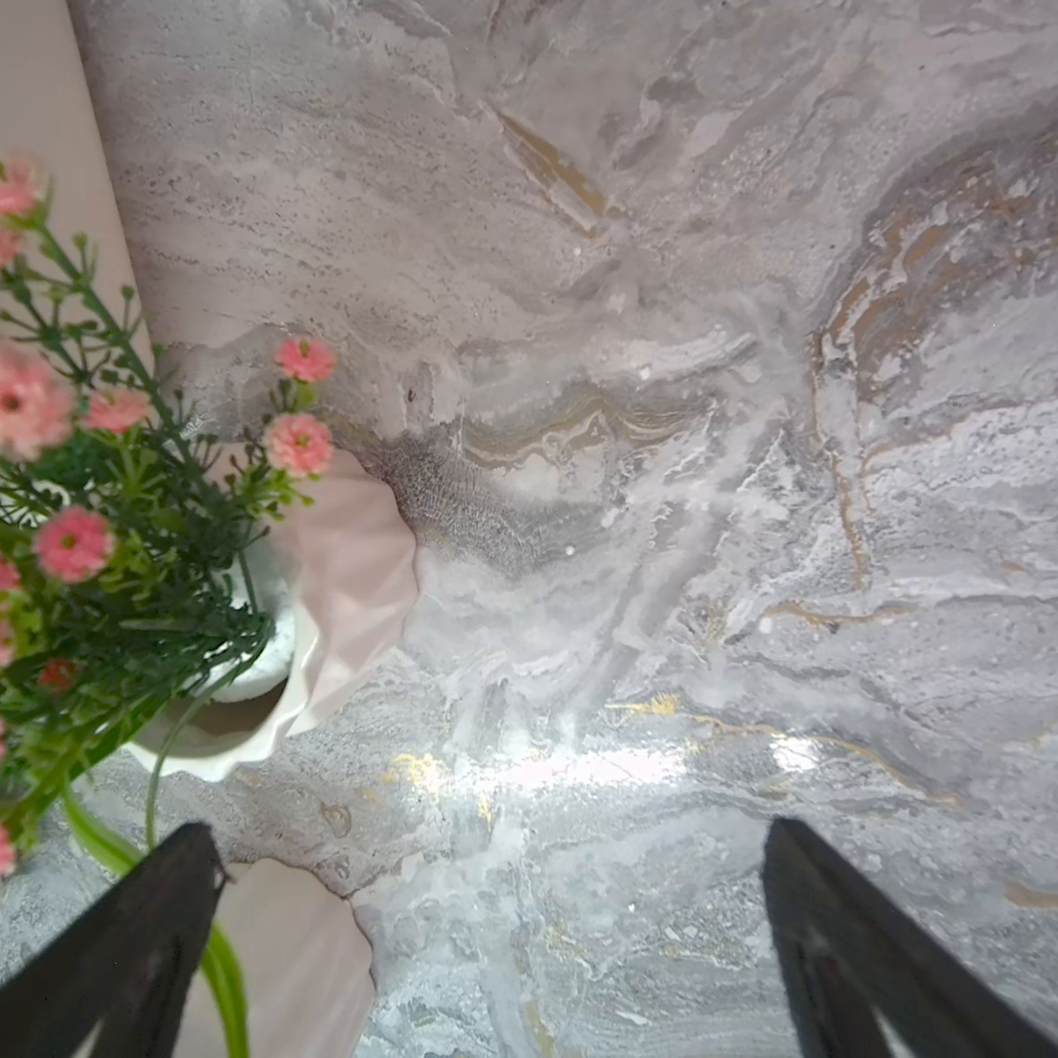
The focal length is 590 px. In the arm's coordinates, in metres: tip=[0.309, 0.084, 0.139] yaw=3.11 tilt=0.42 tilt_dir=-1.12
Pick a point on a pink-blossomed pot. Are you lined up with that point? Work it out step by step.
Pink-blossomed pot: at (331, 563)
Where the gripper would land: (556, 633)
Offset right in the image ~ -0.058 m
Offset up in the image ~ 0.032 m
Image right, in the arm's axes = (cos(yaw), sin(yaw)) = (cos(3.11), sin(3.11)) = (-1.000, 0.032)
Image up, in the arm's axes = (-sin(yaw), cos(yaw)) = (-0.032, -1.000)
Move = offset right * image right + offset up * image up = -0.058 * (-1.000, 0.032) + 0.032 * (-0.032, -1.000) = (0.057, -0.034) m
Goal = tip + move = (0.309, 0.084) + (0.057, -0.034) = (0.366, 0.050) m
Distance to move = sqrt(0.057**2 + (-0.034)**2) = 0.066 m
Lined up (within 0.02 m)? 0.066 >= 0.02, so no
